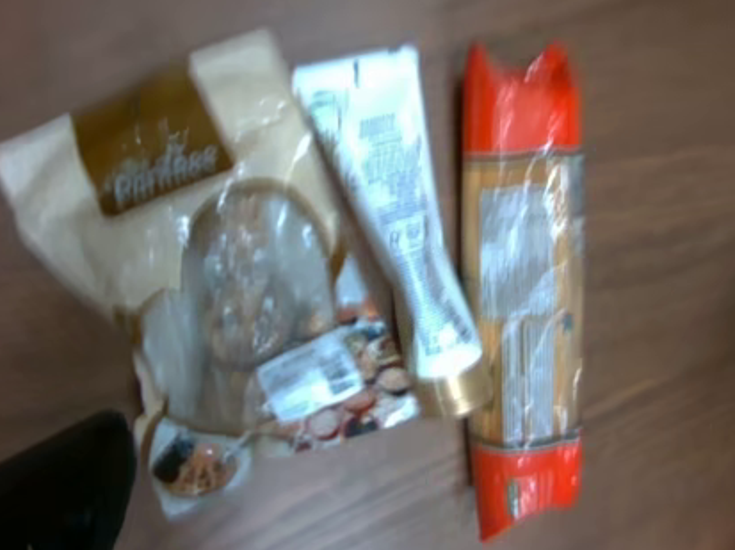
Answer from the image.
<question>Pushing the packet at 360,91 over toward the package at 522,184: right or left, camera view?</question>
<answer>right</answer>
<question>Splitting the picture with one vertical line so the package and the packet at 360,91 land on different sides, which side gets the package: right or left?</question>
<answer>right</answer>
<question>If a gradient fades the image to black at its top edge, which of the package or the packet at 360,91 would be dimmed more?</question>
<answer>the packet</answer>
